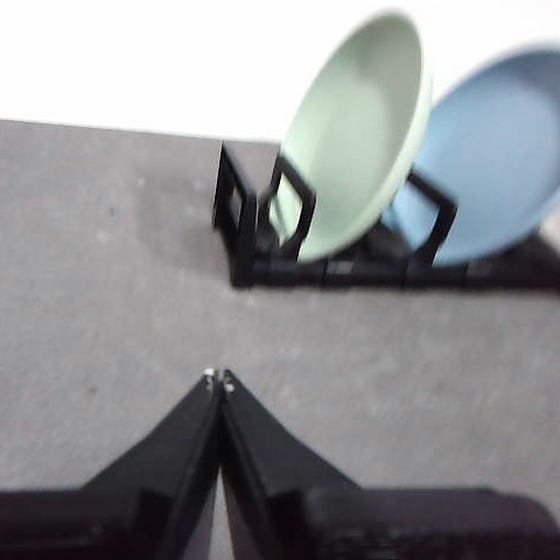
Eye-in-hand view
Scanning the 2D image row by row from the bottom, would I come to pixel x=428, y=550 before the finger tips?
yes
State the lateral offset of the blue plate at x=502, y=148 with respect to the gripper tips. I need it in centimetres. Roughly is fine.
25 cm to the right
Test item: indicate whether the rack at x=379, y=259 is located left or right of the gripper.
right
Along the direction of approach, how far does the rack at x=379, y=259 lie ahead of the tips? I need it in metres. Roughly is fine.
0.32 m
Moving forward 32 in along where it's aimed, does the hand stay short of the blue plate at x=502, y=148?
no
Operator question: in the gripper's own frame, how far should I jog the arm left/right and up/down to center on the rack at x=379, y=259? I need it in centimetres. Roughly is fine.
14 cm to the right, 7 cm down
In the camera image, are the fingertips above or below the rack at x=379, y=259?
below
